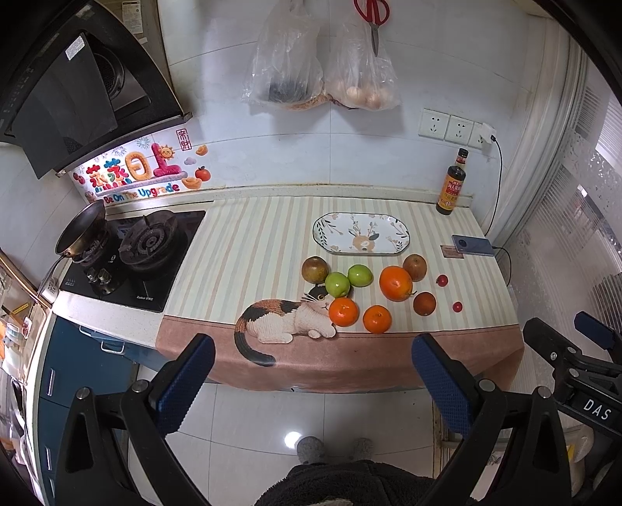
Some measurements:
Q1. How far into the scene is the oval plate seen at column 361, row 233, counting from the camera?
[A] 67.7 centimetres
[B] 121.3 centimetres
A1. [A]

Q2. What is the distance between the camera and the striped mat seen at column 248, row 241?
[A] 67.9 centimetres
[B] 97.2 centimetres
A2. [A]

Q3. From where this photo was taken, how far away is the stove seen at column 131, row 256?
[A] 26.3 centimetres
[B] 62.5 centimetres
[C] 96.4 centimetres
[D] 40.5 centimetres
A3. [B]

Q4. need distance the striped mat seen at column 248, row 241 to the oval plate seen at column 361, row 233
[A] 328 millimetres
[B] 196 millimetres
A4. [A]

